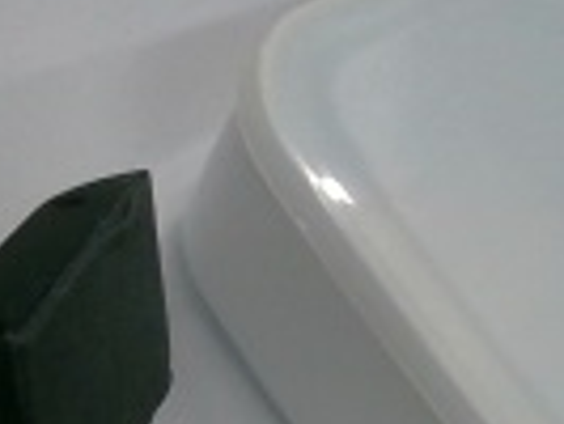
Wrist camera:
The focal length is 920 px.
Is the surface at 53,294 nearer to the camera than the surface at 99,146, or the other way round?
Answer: Looks like the surface at 53,294.
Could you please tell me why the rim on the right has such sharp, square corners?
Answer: The visible corner of the rim is actually rounded, not sharp and square.
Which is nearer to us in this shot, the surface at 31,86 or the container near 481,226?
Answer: The container near 481,226, by the look of it.
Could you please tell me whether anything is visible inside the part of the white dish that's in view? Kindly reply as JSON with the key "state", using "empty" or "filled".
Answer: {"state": "empty"}
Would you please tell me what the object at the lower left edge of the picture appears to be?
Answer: It appears to be a dark gripper finger with an angled tip.
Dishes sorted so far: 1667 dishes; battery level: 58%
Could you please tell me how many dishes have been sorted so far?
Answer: 1667 dishes
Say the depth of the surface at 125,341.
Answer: 9.9 centimetres from the camera.
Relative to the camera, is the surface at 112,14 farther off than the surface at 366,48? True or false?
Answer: true
